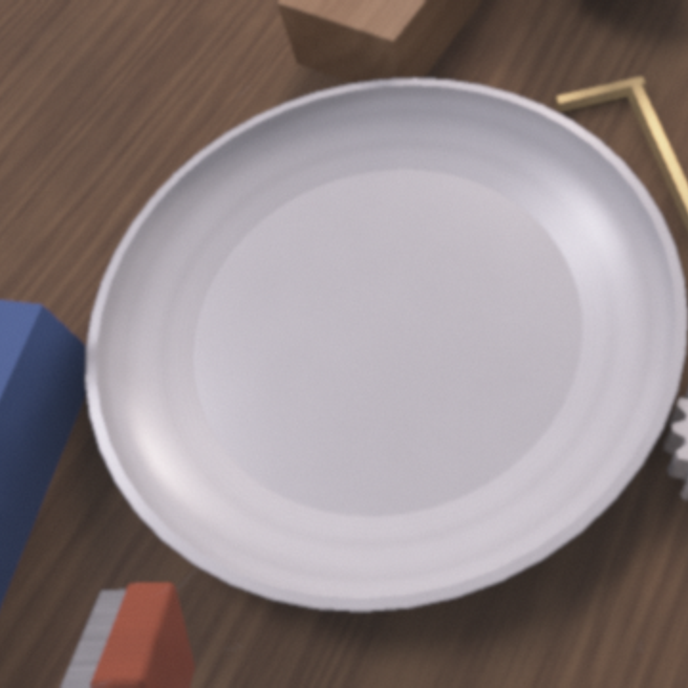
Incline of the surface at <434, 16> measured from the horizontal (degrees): 90
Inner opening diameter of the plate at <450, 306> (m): 0.158
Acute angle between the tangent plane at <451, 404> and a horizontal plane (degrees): 0
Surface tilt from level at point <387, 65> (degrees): 90
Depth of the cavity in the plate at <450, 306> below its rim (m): 0.014
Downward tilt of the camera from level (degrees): 60
